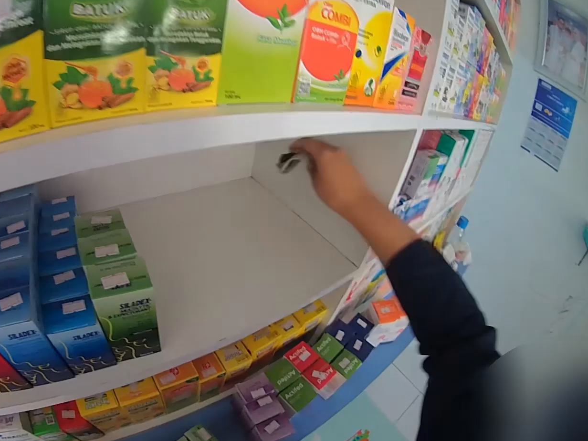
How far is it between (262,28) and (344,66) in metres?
0.083

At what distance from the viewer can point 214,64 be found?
141 millimetres

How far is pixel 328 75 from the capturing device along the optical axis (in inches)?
7.95

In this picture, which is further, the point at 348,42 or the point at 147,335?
the point at 147,335

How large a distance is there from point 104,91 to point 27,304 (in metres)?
0.174

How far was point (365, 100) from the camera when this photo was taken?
24.7 cm

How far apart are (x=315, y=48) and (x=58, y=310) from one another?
292mm

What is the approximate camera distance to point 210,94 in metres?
0.151

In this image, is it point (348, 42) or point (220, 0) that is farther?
point (348, 42)

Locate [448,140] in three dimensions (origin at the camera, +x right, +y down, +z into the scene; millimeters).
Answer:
(332, -159, 540)

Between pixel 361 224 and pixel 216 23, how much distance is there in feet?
0.878

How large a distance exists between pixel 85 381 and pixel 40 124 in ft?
0.858

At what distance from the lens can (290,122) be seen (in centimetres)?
18.9

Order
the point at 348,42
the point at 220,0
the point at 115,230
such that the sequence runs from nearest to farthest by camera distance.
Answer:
the point at 220,0 → the point at 348,42 → the point at 115,230

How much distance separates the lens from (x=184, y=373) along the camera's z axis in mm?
354

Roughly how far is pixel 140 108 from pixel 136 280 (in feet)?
0.450

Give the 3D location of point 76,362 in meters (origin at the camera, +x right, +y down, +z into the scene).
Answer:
(-0.195, 0.139, 0.195)

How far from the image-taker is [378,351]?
2.096 feet

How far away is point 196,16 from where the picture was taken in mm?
115

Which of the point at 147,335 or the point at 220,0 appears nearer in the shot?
the point at 220,0

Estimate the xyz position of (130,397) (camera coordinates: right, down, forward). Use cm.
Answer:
(-20.9, 25.0, 30.5)

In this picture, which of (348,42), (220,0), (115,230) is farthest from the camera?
(115,230)

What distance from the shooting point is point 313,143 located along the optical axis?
0.387 meters
